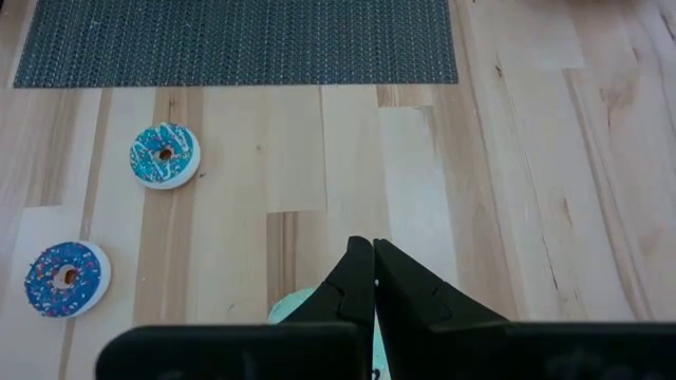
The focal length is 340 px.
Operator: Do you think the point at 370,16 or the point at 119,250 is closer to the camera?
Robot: the point at 119,250
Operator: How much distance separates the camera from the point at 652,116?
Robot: 26.7 cm
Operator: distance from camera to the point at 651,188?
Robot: 25.1 cm
